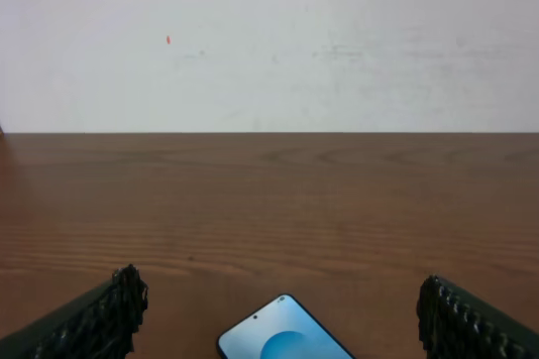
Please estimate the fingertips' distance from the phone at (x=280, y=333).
roughly 7.3 in
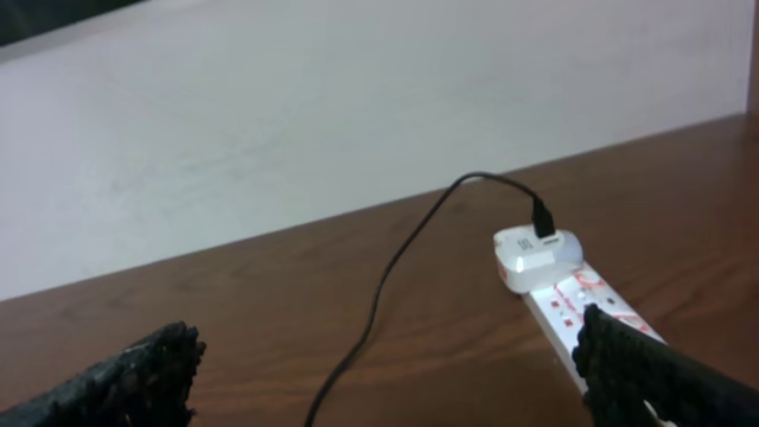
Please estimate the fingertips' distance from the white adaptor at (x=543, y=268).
roughly 10.5 in
